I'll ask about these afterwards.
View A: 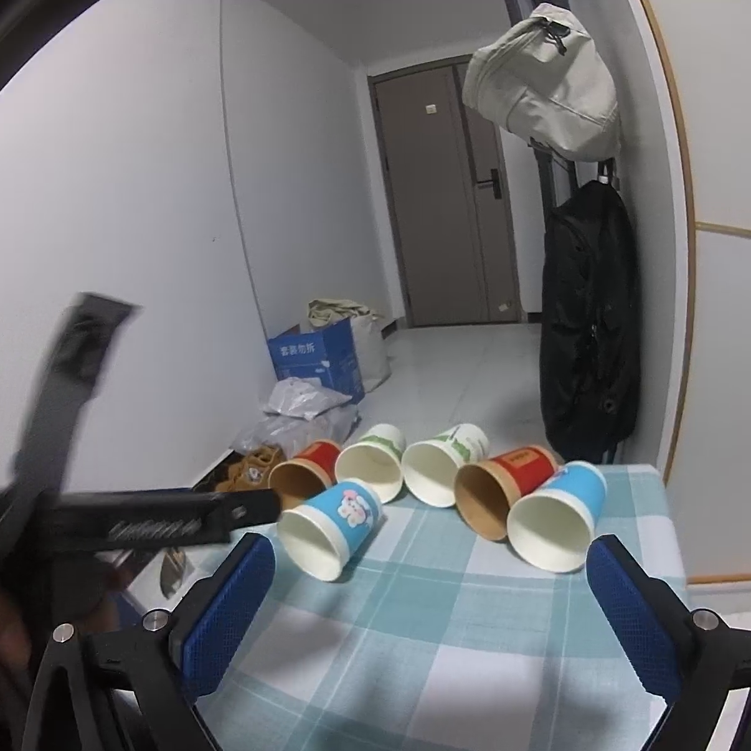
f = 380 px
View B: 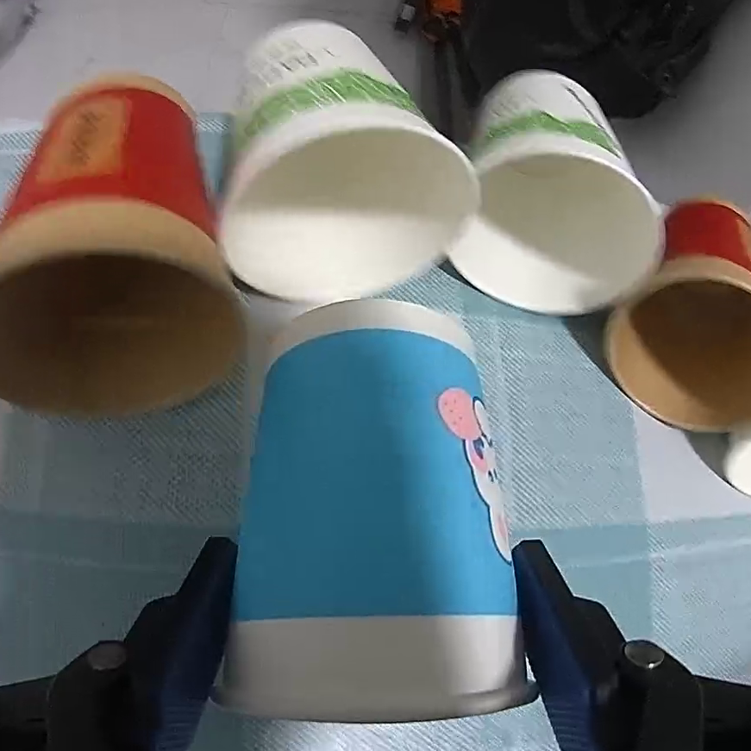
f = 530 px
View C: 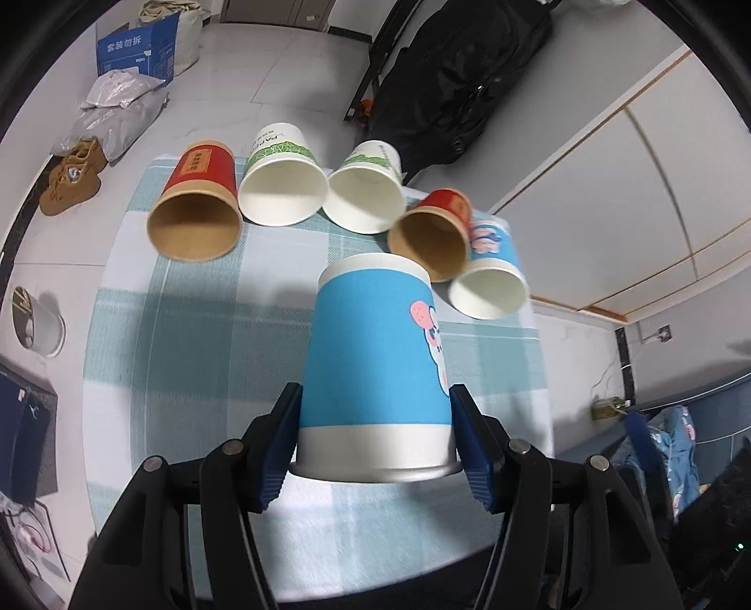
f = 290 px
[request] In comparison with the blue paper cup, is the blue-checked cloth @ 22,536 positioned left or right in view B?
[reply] left
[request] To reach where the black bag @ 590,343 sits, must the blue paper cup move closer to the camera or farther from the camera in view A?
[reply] farther
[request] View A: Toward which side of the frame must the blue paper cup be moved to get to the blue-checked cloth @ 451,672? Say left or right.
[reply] right
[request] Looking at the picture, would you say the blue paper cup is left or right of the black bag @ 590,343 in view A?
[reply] left
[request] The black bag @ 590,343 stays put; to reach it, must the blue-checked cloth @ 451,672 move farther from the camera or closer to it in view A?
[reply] farther
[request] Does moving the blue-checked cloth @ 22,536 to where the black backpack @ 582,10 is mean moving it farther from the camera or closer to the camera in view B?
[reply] farther
